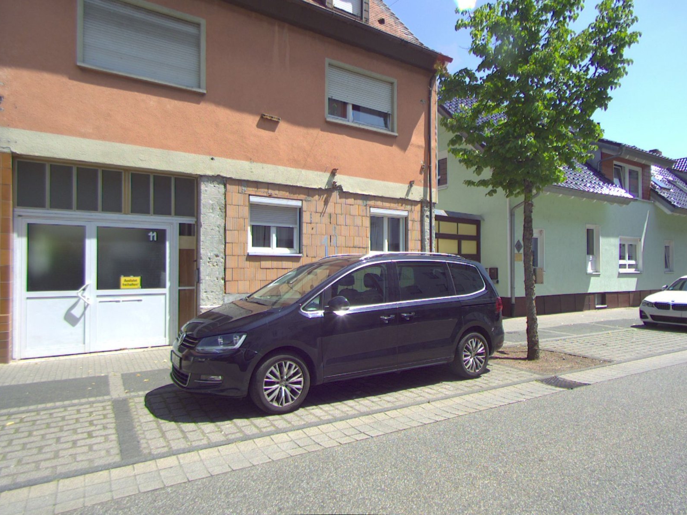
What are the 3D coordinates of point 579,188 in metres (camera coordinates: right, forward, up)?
(7.79, 14.04, 2.20)

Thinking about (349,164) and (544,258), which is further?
(544,258)

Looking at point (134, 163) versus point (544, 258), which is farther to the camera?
point (544, 258)

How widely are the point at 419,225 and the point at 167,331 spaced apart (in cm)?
682

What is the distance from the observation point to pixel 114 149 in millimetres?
7494

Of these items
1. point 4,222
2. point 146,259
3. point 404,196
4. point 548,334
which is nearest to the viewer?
point 4,222

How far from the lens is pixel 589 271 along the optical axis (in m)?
16.2

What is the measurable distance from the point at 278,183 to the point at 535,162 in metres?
5.10

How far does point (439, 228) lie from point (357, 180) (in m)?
4.13

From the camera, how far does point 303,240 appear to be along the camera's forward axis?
376 inches

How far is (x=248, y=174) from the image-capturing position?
29.1 ft

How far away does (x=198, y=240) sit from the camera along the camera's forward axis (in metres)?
8.35

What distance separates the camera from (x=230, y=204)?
8682 millimetres

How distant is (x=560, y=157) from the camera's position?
286 inches

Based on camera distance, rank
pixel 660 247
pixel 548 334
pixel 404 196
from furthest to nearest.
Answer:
pixel 660 247
pixel 404 196
pixel 548 334

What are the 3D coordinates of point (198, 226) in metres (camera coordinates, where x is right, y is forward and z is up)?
(-2.87, 8.34, 0.58)

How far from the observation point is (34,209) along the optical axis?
7.10 meters

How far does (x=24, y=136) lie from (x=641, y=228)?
71.0 feet

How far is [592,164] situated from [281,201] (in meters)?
14.0

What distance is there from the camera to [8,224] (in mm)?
6819

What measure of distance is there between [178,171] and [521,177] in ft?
21.4

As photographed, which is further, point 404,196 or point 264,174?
point 404,196

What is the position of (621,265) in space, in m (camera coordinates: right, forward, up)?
(11.70, 17.87, -0.31)
